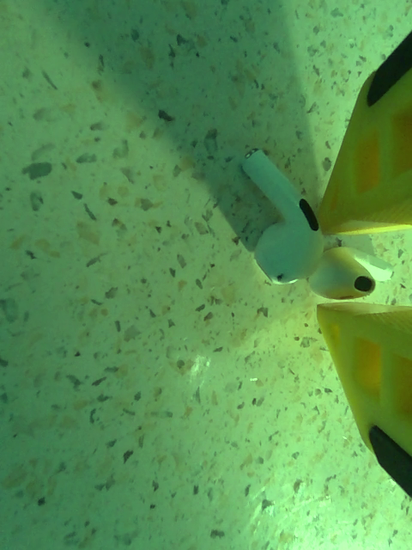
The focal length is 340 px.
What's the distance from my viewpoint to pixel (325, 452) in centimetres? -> approximately 10.2 cm
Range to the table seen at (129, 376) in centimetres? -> approximately 7.5 cm
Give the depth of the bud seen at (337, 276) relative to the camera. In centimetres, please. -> approximately 8.6 cm
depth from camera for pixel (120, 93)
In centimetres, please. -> approximately 7.0 cm
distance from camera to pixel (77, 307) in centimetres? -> approximately 6.9 cm
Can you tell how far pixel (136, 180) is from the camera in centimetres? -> approximately 7.3 cm
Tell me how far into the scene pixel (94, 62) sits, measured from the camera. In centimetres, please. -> approximately 6.8 cm
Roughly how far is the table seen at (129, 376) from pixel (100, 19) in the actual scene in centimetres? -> approximately 7.5 cm
